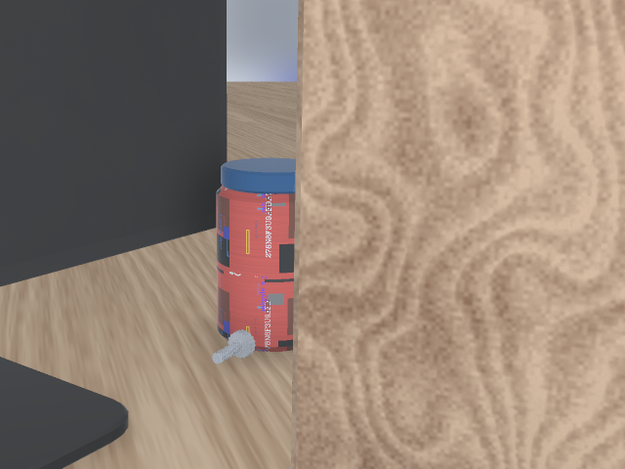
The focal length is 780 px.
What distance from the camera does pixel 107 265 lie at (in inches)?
30.11

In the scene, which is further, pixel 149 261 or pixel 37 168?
pixel 149 261

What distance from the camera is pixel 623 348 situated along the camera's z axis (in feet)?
0.703

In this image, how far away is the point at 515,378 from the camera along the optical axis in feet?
0.738

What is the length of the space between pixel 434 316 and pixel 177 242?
2.158 feet

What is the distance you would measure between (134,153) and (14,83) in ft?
0.334

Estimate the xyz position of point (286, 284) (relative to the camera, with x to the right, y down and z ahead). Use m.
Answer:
(-0.018, 0.035, 0.540)

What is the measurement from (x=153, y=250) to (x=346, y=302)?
0.615 meters

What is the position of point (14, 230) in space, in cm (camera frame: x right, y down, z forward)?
(-17.2, -0.3, 44.3)

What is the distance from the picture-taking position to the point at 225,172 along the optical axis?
0.543 meters

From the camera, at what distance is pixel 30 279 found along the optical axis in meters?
0.712

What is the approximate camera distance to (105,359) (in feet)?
1.759

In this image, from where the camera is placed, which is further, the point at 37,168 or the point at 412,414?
the point at 37,168

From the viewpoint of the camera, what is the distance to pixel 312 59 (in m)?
0.222

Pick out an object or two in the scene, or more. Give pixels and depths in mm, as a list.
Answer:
- jar (257,250): 534 mm
- bolt (236,347): 533 mm

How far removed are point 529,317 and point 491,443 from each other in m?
0.041

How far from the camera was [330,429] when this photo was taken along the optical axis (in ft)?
0.807
